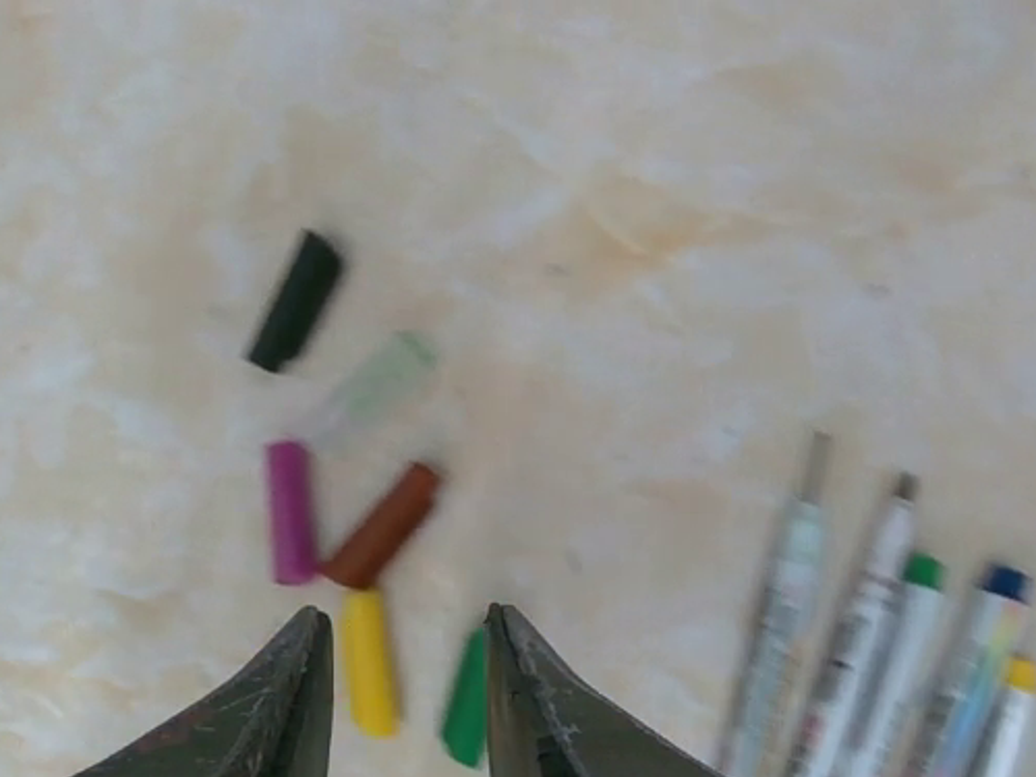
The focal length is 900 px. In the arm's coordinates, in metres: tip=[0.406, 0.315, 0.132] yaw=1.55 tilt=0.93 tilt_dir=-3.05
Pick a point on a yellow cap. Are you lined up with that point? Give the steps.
Yellow cap: pixel (367, 662)
Spot straight below the gripper: (473, 591)
Error right in the picture ≈ -0.029 m
Error up in the picture ≈ -0.020 m
Picture right, in the arm's axes = (cos(yaw), sin(yaw)) = (cos(1.55), sin(1.55)) = (0.021, 1.000)
Picture up, in the arm's axes = (-sin(yaw), cos(yaw)) = (-1.000, 0.021)
Move = error right · picture right + error up · picture up = -0.029 · (0.021, 1.000) + (-0.020) · (-1.000, 0.021) = (0.019, -0.029) m
New position = tip + move = (0.406, 0.315) + (0.019, -0.029) = (0.425, 0.286) m
Length of the move = √(0.019² + (-0.029)²) = 0.035 m
Lined up (within 0.02 m)? 0.035 ≥ 0.02, so no
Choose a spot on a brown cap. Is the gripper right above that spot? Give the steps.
Brown cap: pixel (392, 521)
Spot straight below the gripper: (473, 591)
Error right in the picture ≈ -0.021 m
Error up in the picture ≈ 0.020 m
Picture right, in the arm's axes = (cos(yaw), sin(yaw)) = (cos(1.55), sin(1.55)) = (0.021, 1.000)
Picture up, in the arm's axes = (-sin(yaw), cos(yaw)) = (-1.000, 0.021)
Move = error right · picture right + error up · picture up = -0.021 · (0.021, 1.000) + 0.020 · (-1.000, 0.021) = (-0.020, -0.021) m
New position = tip + move = (0.406, 0.315) + (-0.020, -0.021) = (0.386, 0.294) m
Length of the move = √((-0.020)² + (-0.021)²) = 0.029 m
Lined up (within 0.02 m)? 0.029 ≥ 0.02, so no
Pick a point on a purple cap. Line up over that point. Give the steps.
Purple cap: pixel (289, 510)
Spot straight below the gripper: (473, 591)
Error right in the picture ≈ -0.051 m
Error up in the picture ≈ 0.023 m
Picture right, in the arm's axes = (cos(yaw), sin(yaw)) = (cos(1.55), sin(1.55)) = (0.021, 1.000)
Picture up, in the arm's axes = (-sin(yaw), cos(yaw)) = (-1.000, 0.021)
Move = error right · picture right + error up · picture up = -0.051 · (0.021, 1.000) + 0.023 · (-1.000, 0.021) = (-0.024, -0.051) m
New position = tip + move = (0.406, 0.315) + (-0.024, -0.051) = (0.382, 0.264) m
Length of the move = √((-0.024)² + (-0.051)²) = 0.056 m
Lined up already (within 0.02 m)? 0.056 ≥ 0.02, so no
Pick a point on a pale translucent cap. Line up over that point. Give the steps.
Pale translucent cap: pixel (373, 386)
Spot straight below the gripper: (473, 591)
Error right in the picture ≈ -0.028 m
Error up in the picture ≈ 0.059 m
Picture right, in the arm's axes = (cos(yaw), sin(yaw)) = (cos(1.55), sin(1.55)) = (0.021, 1.000)
Picture up, in the arm's axes = (-sin(yaw), cos(yaw)) = (-1.000, 0.021)
Move = error right · picture right + error up · picture up = -0.028 · (0.021, 1.000) + 0.059 · (-1.000, 0.021) = (-0.060, -0.027) m
New position = tip + move = (0.406, 0.315) + (-0.060, -0.027) = (0.346, 0.288) m
Length of the move = √((-0.060)² + (-0.027)²) = 0.066 m
Lined up already (within 0.02 m)? 0.066 ≥ 0.02, so no
